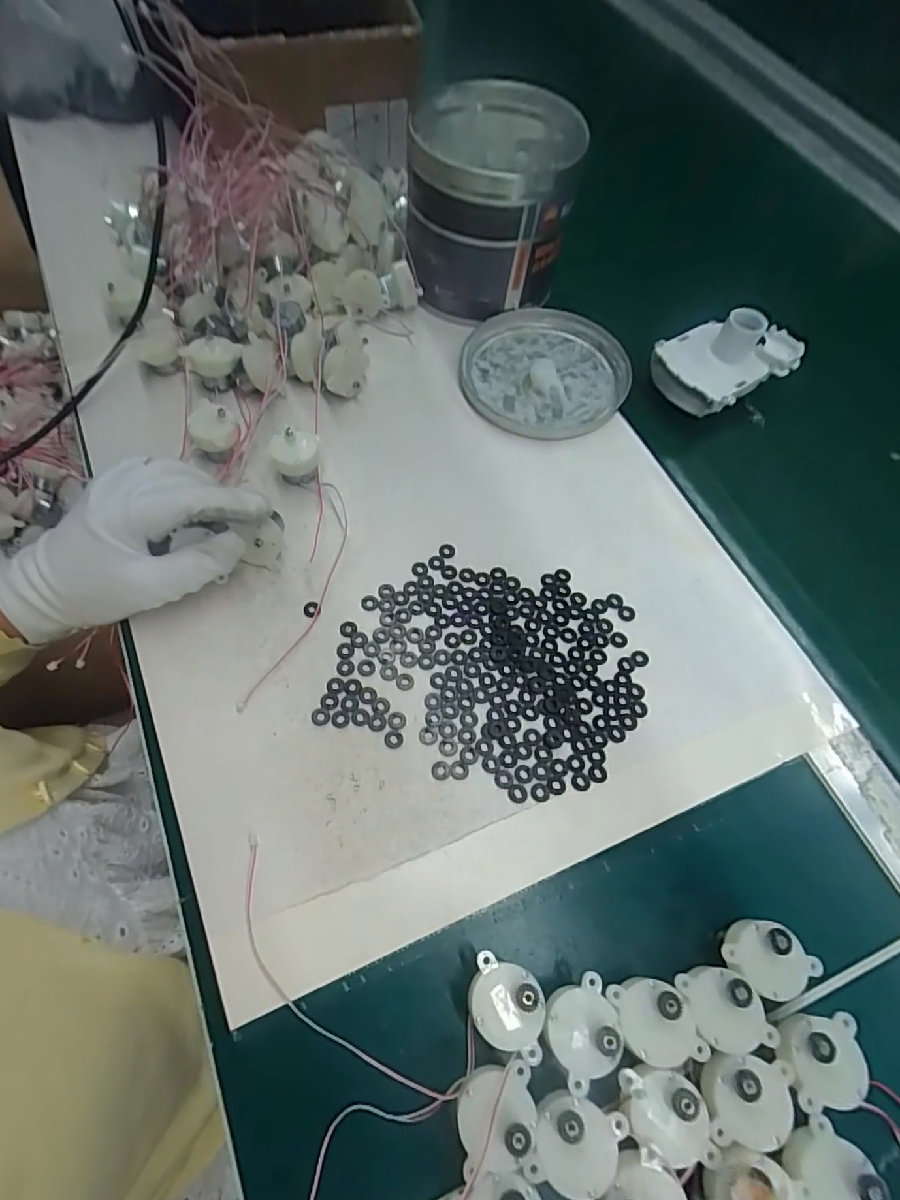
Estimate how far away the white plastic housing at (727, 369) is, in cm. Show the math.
Edge pixels: (658, 391), (790, 334)
True size ~ 11.0 cm
Size in the image = sqrt((790 - 658)**2 + (391 - 334)**2) = 144 px
Focal length ~ 520 px
Distance = focal length * true size / size in the image = 520 * 11.0 / 144 = 39.7 cm
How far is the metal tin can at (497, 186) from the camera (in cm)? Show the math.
Edge pixels: (479, 79), (479, 321)
True size ~ 19.7 cm
Size in the image = 321 - 79 = 242 px
Distance = focal length * true size / size in the image = 520 * 19.7 / 242 = 42.3 cm
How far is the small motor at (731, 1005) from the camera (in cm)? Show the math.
Edge pixels: (704, 965), (749, 1053)
True size ~ 4.5 cm
Size in the image = sqrt((749 - 704)**2 + (1053 - 965)**2) = 99 px
Distance = focal length * true size / size in the image = 520 * 4.5 / 99 = 23.6 cm
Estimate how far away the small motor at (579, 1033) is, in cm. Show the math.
Edge pixels: (561, 987), (604, 1077)
True size ~ 4.5 cm
Size in the image = sqrt((604 - 561)**2 + (1077 - 987)**2) = 100 px
Distance = focal length * true size / size in the image = 520 * 4.5 / 100 = 23.4 cm
